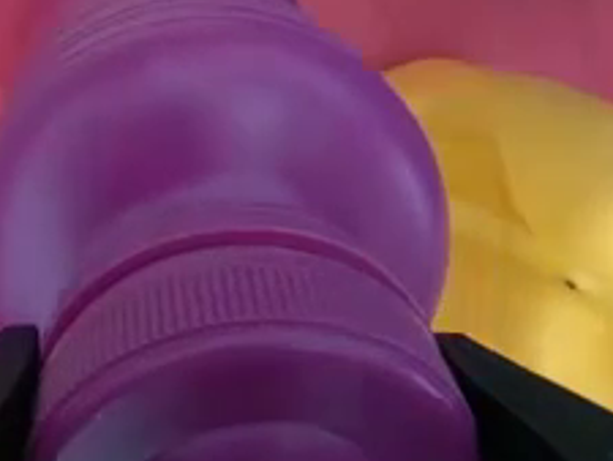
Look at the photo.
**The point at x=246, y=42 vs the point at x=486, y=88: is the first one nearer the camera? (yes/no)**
yes

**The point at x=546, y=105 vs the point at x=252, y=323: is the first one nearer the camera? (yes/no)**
no

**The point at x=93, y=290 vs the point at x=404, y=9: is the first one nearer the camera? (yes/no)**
yes

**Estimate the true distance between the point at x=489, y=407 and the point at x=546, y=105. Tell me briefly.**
About 5.9 inches.

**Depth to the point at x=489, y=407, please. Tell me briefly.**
Maybe 3.5 inches.

